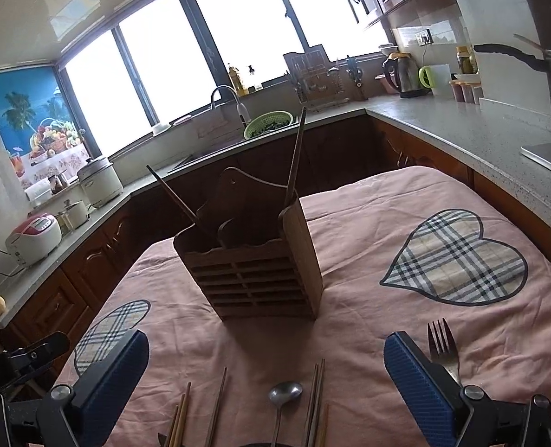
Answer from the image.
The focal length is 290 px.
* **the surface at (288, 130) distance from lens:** 1.3 meters
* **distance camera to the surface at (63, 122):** 1.7 meters
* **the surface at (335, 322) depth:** 0.3 meters
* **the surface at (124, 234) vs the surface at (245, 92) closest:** the surface at (124, 234)
